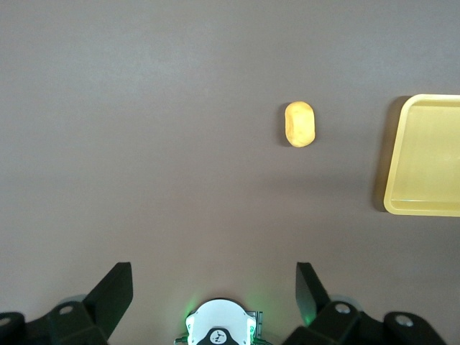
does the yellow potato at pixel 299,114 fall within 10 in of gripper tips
No
